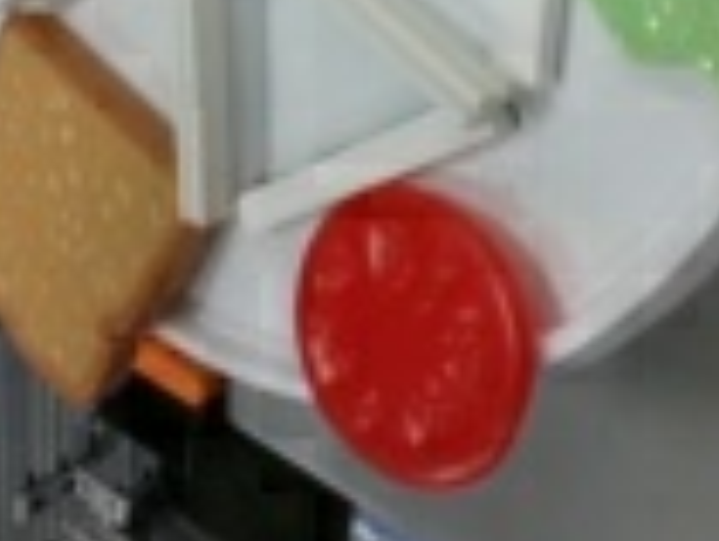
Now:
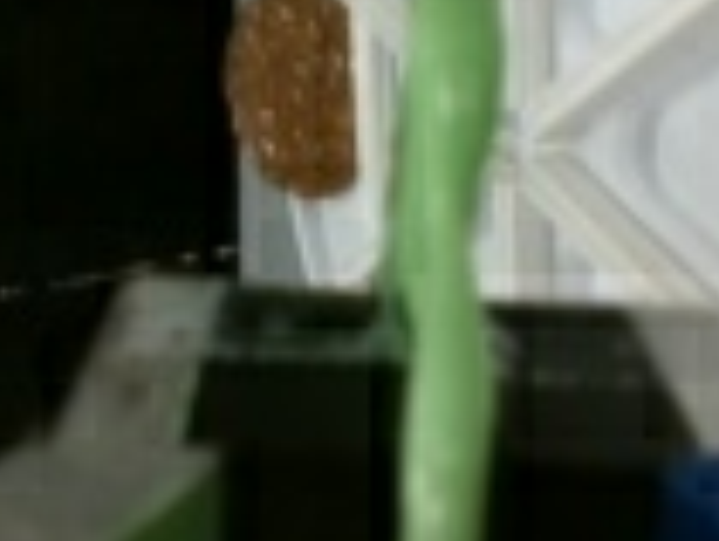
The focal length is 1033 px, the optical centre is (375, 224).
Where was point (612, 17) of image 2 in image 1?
out of view
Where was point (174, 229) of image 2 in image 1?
out of view
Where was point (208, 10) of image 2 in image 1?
out of view
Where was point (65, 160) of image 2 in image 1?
out of view
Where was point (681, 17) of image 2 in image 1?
out of view
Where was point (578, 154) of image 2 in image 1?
out of view
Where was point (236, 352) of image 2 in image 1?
moved
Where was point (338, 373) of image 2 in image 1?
moved
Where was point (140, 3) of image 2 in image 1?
out of view
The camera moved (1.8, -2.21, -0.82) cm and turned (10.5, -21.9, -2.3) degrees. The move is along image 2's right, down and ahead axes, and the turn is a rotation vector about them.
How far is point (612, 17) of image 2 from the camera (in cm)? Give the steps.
In image 1: out of view, so can't triangulate
Estimated depth ≈ 22.4 cm
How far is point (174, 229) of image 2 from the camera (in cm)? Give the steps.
In image 1: out of view, so can't triangulate
Estimated depth ≈ 70.0 cm
